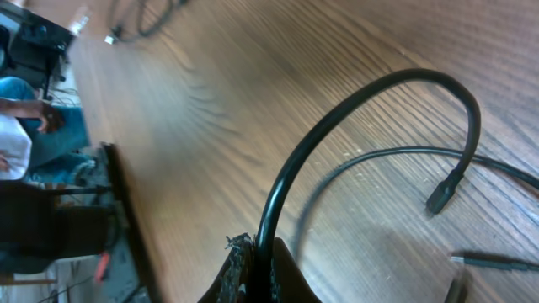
Should the end effector go left or right so it's aligned with the small plug @ (442, 194)? Tell me briefly. Relative to the end effector, the small plug @ (442, 194) falls on the right.
Determine the axial distance between the fingertips and the small plug @ (442, 194). [mm] Tell me briefly. The along-axis distance from the fingertips to the small plug @ (442, 194) works out to 87 millimeters.
